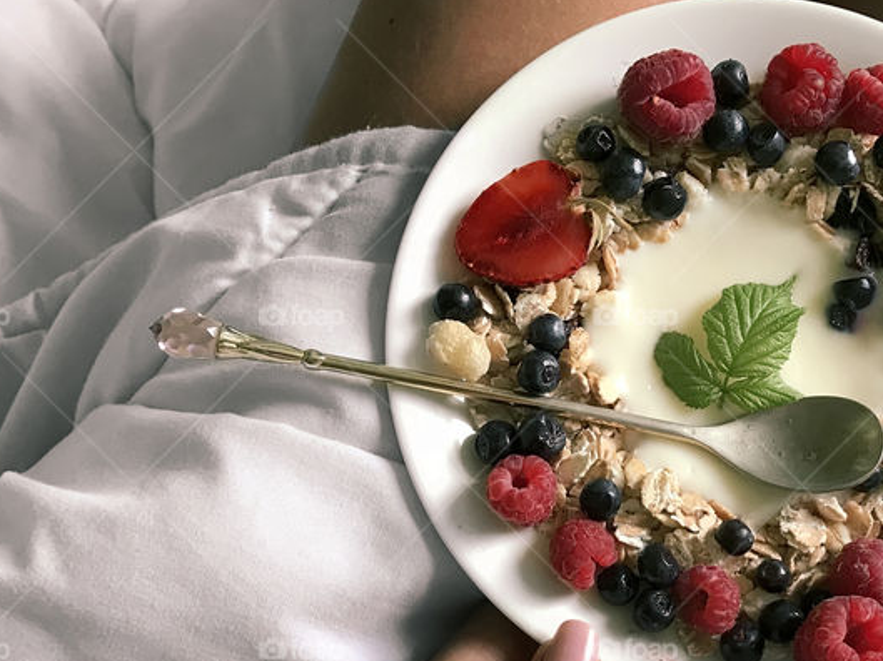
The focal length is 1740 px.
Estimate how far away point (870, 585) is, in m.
0.390
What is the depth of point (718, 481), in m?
0.403
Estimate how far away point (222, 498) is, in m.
0.380
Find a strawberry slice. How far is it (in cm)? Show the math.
Position in the image: (526, 227)
Opposite edges: (459, 259), (580, 187)
Size in the image = √((580 − 459)² + (259 − 187)²) = 141 px
Real size ≈ 3.2 cm
Distance = focal length × real size ÷ size in the image = 1740 × 3.2 ÷ 141 = 39.5 cm
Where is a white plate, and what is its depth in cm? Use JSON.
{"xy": [586, 92], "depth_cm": 41.3}
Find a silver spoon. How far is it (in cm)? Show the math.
Position in the image: (738, 443)
Opposite edges: (152, 333), (878, 458)
Size in the image = √((878 − 152)² + (458 − 333)²) = 737 px
Real size ≈ 16.7 cm
Distance = focal length × real size ÷ size in the image = 1740 × 16.7 ÷ 737 = 39.4 cm
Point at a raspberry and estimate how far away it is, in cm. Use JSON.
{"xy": [845, 646], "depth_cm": 38.0}
